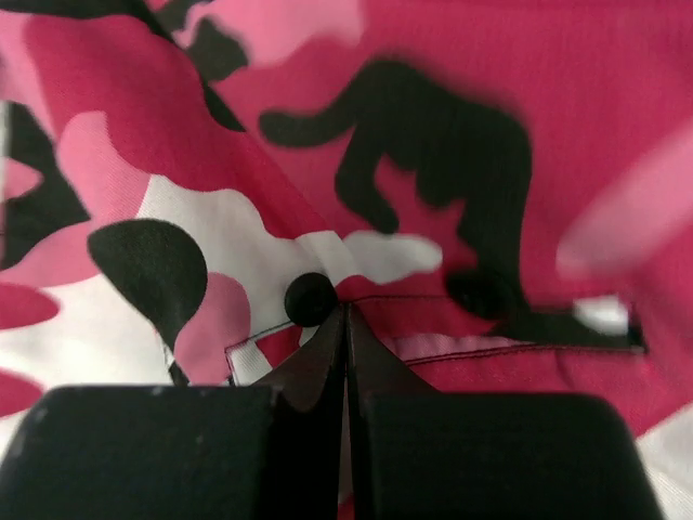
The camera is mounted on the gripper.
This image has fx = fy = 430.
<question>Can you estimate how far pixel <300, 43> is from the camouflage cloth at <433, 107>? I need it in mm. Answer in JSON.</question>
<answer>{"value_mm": 47}</answer>
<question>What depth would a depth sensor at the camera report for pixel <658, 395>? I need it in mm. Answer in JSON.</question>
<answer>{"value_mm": 137}</answer>
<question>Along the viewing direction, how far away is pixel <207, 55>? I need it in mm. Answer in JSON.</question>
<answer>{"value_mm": 140}</answer>
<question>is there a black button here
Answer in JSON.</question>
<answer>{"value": true}</answer>
